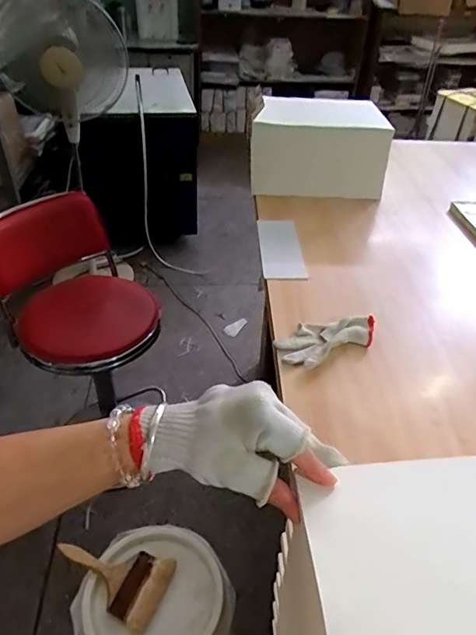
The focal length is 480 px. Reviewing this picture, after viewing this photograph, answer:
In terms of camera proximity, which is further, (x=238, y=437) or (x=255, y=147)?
(x=255, y=147)

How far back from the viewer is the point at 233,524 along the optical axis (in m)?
1.47

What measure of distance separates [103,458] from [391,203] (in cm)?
123.2

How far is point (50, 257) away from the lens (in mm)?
1388

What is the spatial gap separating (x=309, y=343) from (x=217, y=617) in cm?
50.0

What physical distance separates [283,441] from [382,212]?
1166 mm

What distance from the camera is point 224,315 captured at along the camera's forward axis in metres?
2.27

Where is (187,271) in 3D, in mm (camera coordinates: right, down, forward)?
(-265, -241, 2483)

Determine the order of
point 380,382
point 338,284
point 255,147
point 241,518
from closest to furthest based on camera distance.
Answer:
point 380,382 < point 338,284 < point 255,147 < point 241,518

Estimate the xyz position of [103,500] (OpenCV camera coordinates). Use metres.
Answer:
(-0.409, 0.555, 1.446)

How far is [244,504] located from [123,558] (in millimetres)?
635

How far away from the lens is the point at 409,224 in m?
1.30

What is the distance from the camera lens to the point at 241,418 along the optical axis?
32.7cm

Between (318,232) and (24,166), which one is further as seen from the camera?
(24,166)

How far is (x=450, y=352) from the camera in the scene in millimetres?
884

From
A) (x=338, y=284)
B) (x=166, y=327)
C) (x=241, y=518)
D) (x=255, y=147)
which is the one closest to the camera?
(x=338, y=284)

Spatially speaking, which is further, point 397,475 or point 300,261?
point 300,261

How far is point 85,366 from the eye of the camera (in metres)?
1.21

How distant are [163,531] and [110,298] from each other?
67.9 cm

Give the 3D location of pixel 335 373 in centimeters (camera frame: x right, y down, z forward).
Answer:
(16.7, 9.6, 81.7)

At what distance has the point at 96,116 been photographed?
192.2 centimetres

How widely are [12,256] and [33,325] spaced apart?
0.647 ft

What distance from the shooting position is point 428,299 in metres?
1.02
